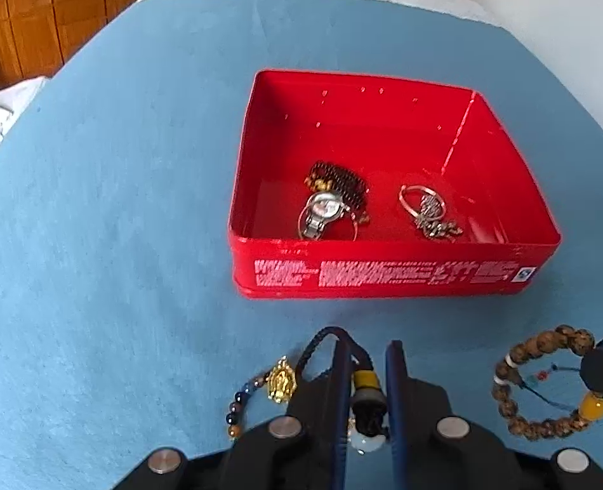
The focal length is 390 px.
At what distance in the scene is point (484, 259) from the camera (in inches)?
9.87

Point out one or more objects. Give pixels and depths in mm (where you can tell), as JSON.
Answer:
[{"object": "red tin", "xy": [391, 280], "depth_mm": 267}, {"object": "blue-covered desk", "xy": [79, 289], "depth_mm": 277}, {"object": "black cord necklace", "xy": [325, 344]}, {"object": "brown wooden bead bracelet", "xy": [540, 383]}, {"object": "gold charm", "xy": [282, 383], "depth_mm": 232}, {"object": "wristwatch", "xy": [325, 212], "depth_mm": 313}]

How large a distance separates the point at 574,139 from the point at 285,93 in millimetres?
444

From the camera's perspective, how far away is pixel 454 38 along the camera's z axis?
27.36 inches

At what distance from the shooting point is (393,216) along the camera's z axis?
33.9 centimetres

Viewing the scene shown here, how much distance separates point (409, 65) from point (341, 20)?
0.677 ft

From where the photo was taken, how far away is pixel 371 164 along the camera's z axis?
38.3cm

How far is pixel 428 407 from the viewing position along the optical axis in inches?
3.27

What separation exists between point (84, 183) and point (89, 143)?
7.1 centimetres

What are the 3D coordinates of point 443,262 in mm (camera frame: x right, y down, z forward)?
(95, 12, 252)

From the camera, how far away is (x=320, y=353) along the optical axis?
25.5 cm

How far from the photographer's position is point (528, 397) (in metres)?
0.23

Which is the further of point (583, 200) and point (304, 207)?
point (583, 200)

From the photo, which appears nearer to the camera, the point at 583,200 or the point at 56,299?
the point at 56,299

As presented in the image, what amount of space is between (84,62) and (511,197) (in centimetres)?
65.8

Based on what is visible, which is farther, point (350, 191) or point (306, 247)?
point (350, 191)

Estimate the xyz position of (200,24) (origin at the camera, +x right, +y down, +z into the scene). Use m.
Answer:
(-0.198, -0.397, 0.616)

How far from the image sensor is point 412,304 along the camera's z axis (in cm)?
28.4
